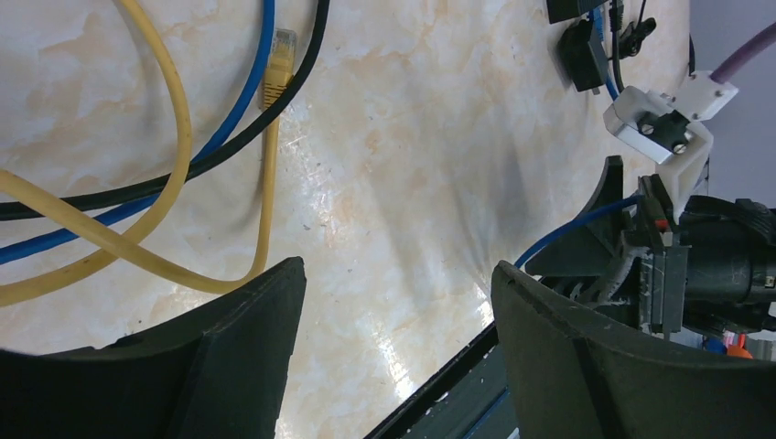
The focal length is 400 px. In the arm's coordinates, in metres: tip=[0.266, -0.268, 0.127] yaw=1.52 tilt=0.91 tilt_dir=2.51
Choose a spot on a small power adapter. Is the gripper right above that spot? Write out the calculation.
Small power adapter: at (580, 49)
Spot straight below the gripper: (286, 227)
Error right in the picture ≈ 0.260 m
Error up in the picture ≈ 0.138 m
Picture right, in the arm's axes = (cos(yaw), sin(yaw)) = (cos(1.52), sin(1.52)) = (0.051, 0.999)
Picture up, in the arm's axes = (-sin(yaw), cos(yaw)) = (-0.999, 0.051)
Move = error right * picture right + error up * picture up = 0.260 * (0.051, 0.999) + 0.138 * (-0.999, 0.051) = (-0.125, 0.267) m
Target = tip + move = (0.266, -0.268) + (-0.125, 0.267) = (0.141, -0.001) m
Length of the move = sqrt((-0.125)^2 + 0.267^2) = 0.295 m
Lined up (within 0.02 m)? 0.295 >= 0.02, so no
